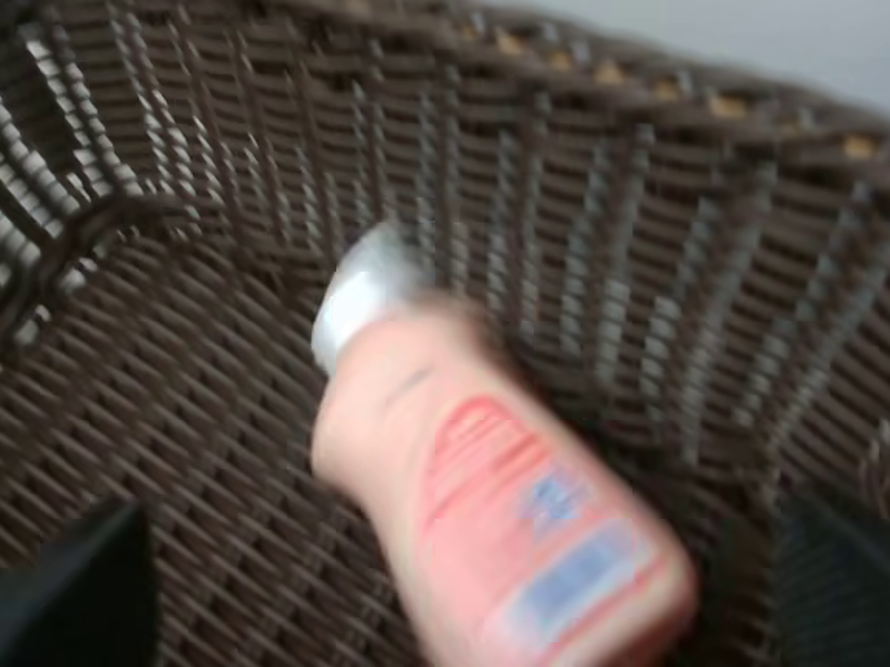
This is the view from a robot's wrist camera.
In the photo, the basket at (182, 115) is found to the left of the gripper.
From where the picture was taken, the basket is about 27.0 cm away.
